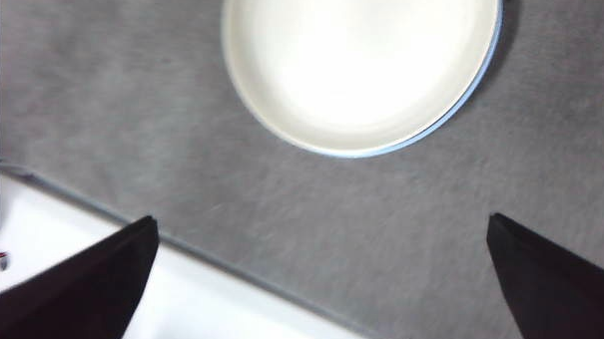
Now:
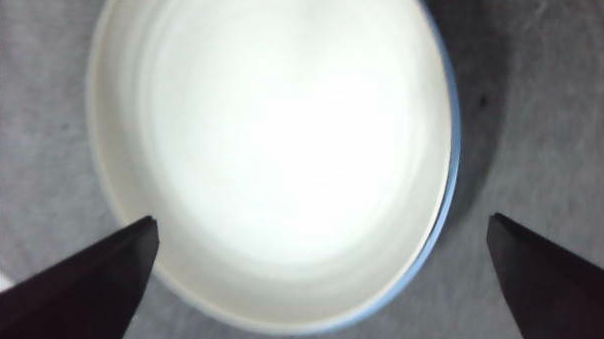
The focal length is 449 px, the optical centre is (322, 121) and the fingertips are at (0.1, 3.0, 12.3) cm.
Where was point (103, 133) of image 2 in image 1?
[233, 35]
